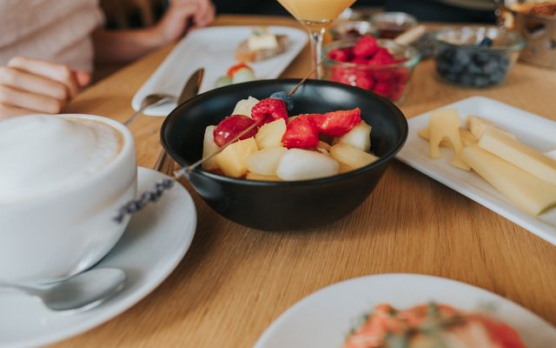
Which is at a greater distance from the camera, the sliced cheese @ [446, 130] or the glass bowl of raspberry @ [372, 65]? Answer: glass bowl of raspberry
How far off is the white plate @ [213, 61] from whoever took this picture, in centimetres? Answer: 68.3
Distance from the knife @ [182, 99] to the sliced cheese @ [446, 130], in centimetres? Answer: 20.8
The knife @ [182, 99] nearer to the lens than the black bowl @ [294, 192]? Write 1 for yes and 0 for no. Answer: 0
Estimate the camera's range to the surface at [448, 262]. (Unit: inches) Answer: 14.3
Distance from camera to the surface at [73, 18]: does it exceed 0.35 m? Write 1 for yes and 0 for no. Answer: 1
